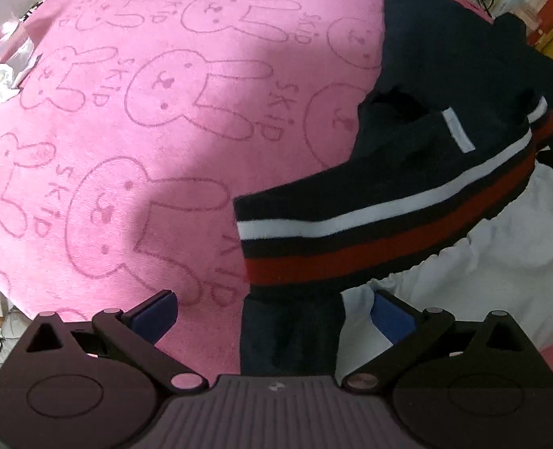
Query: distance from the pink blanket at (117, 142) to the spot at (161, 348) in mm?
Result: About 129 millimeters.
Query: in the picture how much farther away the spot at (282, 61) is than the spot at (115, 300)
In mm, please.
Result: About 52 millimeters.
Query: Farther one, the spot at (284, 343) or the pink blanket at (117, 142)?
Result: The pink blanket at (117, 142).
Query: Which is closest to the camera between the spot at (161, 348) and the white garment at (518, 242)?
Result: The spot at (161, 348).
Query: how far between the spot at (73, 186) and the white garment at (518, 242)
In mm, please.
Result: About 309 millimeters.
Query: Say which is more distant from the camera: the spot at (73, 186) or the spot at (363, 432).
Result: The spot at (73, 186).
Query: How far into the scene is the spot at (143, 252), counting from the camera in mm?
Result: About 155 millimeters.
